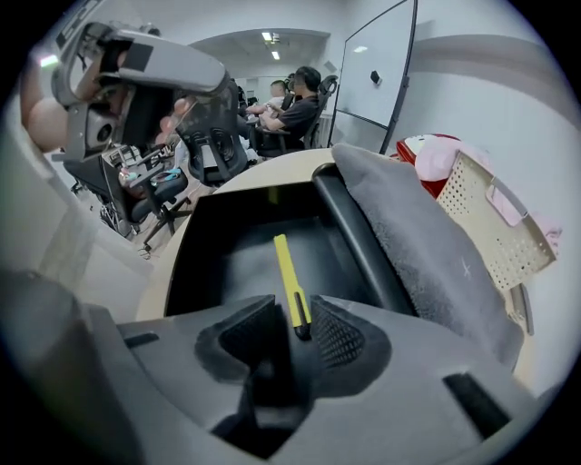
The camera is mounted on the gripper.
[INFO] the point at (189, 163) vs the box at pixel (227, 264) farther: the point at (189, 163)
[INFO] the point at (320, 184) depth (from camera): 12.3 centimetres
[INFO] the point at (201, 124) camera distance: 61.9 centimetres
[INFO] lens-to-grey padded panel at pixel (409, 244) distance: 6.3 centimetres
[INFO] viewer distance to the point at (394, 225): 7.1 centimetres
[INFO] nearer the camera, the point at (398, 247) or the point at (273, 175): the point at (398, 247)
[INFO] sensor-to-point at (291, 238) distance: 16.0 centimetres
